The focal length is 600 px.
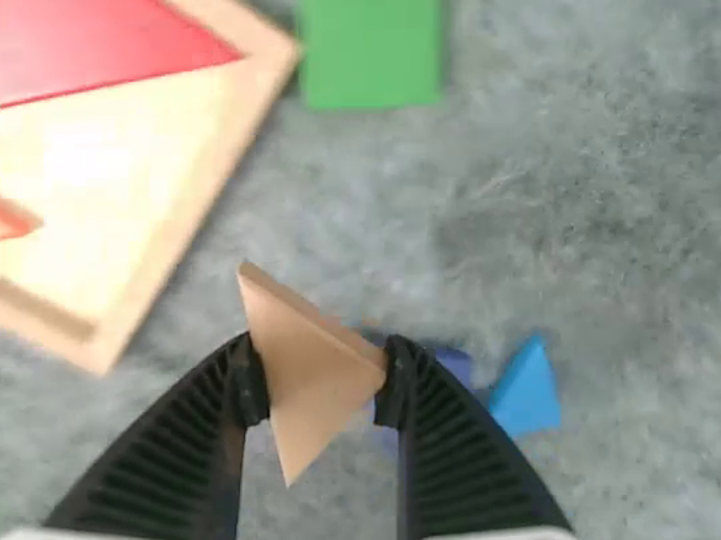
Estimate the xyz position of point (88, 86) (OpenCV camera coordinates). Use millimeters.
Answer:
(-71, -48, 155)

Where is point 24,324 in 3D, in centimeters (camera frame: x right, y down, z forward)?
(-10.3, 1.7, 18.2)

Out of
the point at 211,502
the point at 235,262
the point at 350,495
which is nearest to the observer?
the point at 211,502

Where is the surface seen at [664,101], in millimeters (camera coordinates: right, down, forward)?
(88, -49, 179)

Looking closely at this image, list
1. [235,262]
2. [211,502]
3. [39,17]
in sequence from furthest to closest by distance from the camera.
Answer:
[235,262] → [39,17] → [211,502]

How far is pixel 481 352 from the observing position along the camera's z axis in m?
0.210

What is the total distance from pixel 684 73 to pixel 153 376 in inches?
7.49

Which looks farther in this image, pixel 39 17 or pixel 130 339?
pixel 130 339

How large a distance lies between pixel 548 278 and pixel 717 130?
65 mm

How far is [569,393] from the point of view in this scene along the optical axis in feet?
0.720

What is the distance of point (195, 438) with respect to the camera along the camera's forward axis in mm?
97

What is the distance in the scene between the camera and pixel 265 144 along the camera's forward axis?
6.88 inches

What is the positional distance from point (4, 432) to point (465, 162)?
0.183 metres

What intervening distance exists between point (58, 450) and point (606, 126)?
212mm

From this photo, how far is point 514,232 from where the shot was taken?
0.630ft

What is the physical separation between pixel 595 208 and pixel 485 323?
50 mm

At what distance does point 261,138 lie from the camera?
174mm

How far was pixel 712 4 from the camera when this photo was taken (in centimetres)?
16.9

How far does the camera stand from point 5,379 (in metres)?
0.200

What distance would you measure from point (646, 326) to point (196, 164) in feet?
0.515

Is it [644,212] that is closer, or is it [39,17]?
[39,17]

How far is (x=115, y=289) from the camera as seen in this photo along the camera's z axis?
18.5 cm

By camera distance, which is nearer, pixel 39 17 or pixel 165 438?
pixel 165 438
